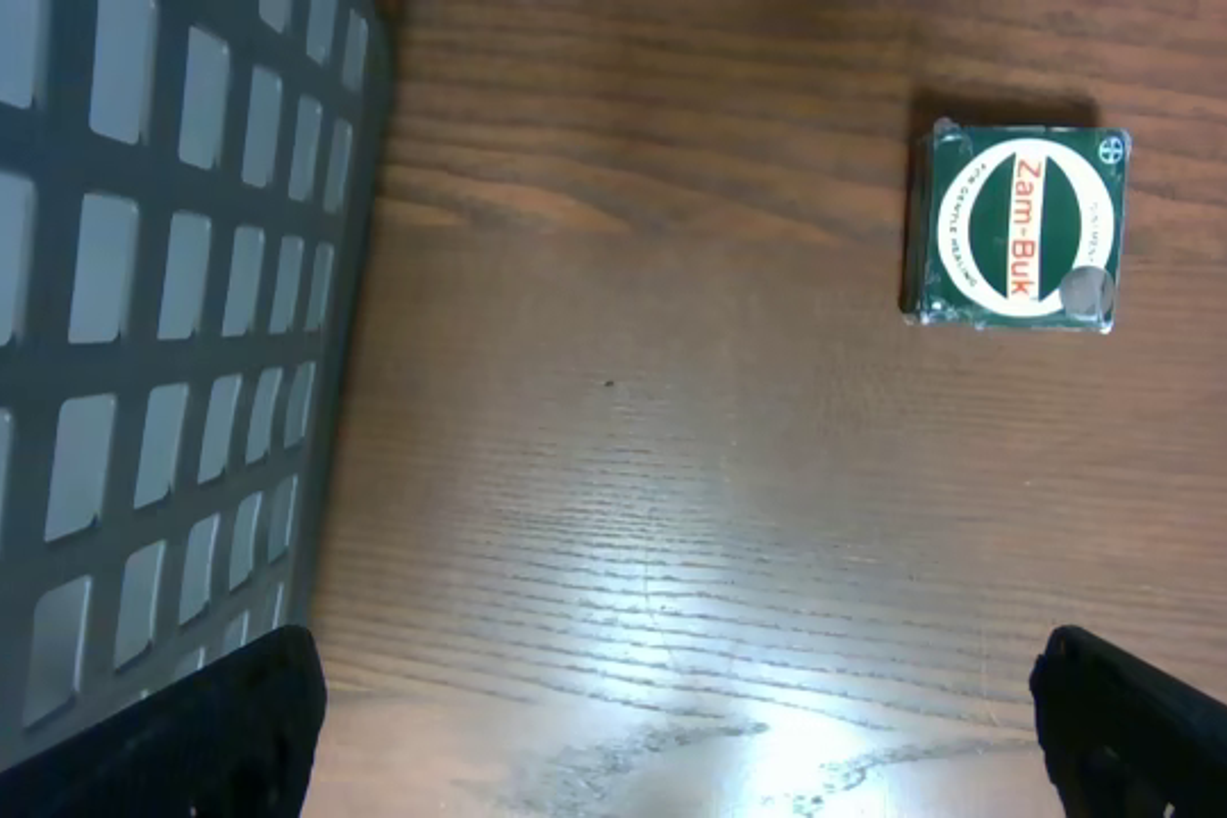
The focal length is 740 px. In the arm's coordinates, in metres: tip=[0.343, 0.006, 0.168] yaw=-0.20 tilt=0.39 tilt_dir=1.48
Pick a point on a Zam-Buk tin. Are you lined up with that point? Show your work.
Zam-Buk tin: at (1019, 228)
Where the gripper would land: (689, 469)
Gap right in the picture ≈ 0.104 m
Gap up in the picture ≈ 0.083 m
Picture right, in the arm's axes = (cos(yaw), sin(yaw)) = (cos(-0.20), sin(-0.20)) = (0.980, -0.199)
Picture up, in the arm's axes = (-sin(yaw), cos(yaw)) = (0.199, 0.980)
Move = gap right × picture right + gap up × picture up = 0.104 × (0.980, -0.199) + 0.083 × (0.199, 0.980) = (0.118, 0.061) m
New position = tip + move = (0.343, 0.006) + (0.118, 0.061) = (0.461, 0.067) m
Length of the move = √(0.118² + 0.061²) = 0.133 m
Lined up (within 0.02 m)? 0.133 ≥ 0.02, so no
